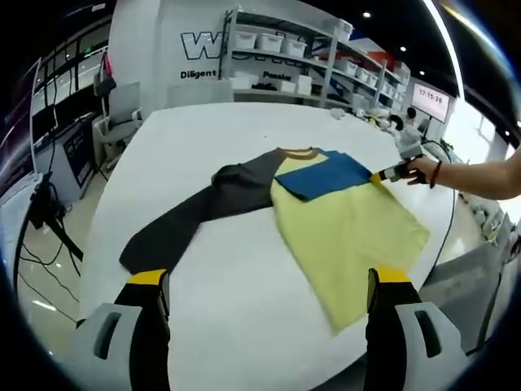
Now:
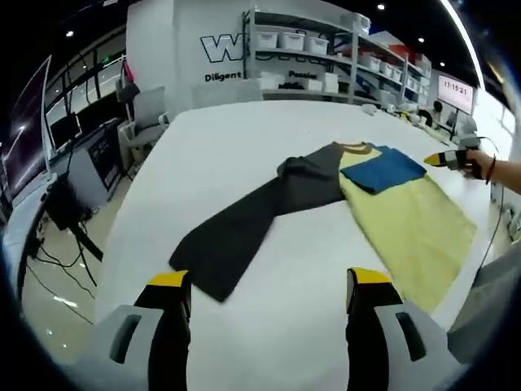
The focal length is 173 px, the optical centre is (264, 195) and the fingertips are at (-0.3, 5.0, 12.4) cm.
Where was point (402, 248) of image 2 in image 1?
[327, 257]
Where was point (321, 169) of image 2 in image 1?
[255, 176]
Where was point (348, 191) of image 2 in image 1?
[276, 198]
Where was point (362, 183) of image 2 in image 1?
[295, 190]
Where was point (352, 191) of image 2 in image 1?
[281, 198]
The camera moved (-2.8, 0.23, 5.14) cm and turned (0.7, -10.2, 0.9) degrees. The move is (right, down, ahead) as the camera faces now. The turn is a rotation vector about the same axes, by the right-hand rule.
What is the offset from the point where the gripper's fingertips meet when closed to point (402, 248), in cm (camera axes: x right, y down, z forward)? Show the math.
Match in image 1: (327, 257)
Lens distortion: too large to triangulate
Estimated depth ~ 18.5 cm
Right of the camera ~ 20.3 cm
Down from the camera ~ 7.8 cm
Offset = (right, down, depth) - fingertips = (20.3, 7.8, 18.5) - (-0.3, 5.0, 12.4) = (20.6, 2.8, 6.1) cm
Would closing now pinch that exact spot? no
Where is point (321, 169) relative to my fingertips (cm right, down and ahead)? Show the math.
Match in image 1: (255, 176)
Lens distortion: too large to triangulate
Estimated depth ~ 32.7 cm
Right of the camera ~ 11.2 cm
Down from the camera ~ -5.2 cm
Offset = (right, down, depth) - fingertips = (11.2, -5.2, 32.7) - (-0.3, 5.0, 12.4) = (11.5, -10.2, 20.3) cm
Would closing now pinch that exact spot? no
